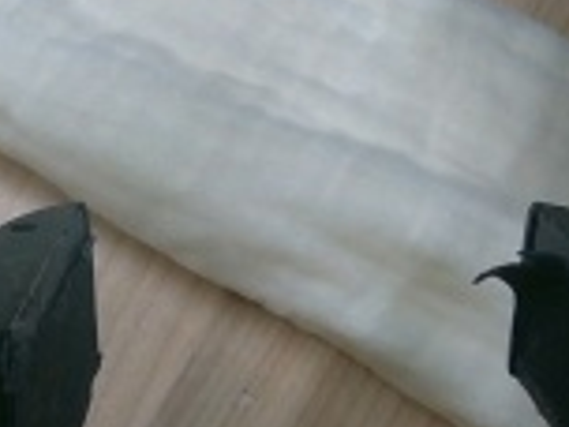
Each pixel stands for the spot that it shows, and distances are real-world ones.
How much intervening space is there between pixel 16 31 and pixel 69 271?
0.214 ft

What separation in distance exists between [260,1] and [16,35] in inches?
1.62

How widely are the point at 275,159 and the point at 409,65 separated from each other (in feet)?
0.100

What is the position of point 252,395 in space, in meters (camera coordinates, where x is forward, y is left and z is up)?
(0.127, 0.005, -0.029)

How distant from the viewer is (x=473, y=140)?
0.428 ft

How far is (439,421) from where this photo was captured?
129mm

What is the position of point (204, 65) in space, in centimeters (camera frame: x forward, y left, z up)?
(13.6, 1.4, 2.4)

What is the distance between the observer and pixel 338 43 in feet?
0.461

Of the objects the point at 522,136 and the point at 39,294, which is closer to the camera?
the point at 39,294

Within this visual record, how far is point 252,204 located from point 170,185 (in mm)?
13

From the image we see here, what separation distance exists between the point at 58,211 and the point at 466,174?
0.061 meters

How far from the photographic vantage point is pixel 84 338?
89mm

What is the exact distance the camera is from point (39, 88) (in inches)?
5.15

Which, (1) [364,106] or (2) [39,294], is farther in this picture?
(1) [364,106]

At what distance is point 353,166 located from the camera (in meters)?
0.127

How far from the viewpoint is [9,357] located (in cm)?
6.9

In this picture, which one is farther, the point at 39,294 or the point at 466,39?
the point at 466,39

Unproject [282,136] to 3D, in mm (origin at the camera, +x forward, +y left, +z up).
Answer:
(129, 1, 12)

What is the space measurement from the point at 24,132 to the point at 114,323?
0.112ft

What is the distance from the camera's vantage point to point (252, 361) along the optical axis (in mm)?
130

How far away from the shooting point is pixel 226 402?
127mm
